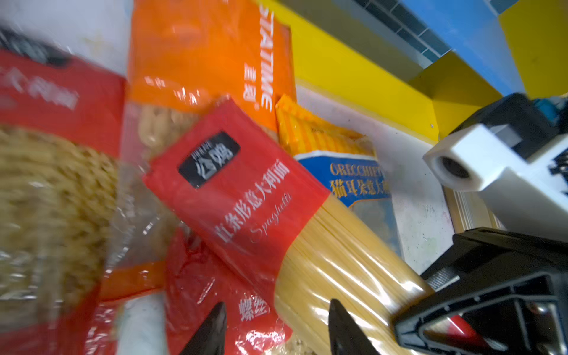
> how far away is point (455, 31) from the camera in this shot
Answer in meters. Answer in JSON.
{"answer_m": 0.227}
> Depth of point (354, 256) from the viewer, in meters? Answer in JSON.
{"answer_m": 0.111}
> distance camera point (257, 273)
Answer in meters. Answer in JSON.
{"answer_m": 0.110}
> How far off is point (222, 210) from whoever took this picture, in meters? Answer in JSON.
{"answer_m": 0.111}
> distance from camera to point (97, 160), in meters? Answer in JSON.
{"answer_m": 0.128}
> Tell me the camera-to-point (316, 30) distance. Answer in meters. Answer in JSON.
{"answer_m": 0.328}
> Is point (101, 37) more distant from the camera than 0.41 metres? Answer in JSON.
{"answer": false}
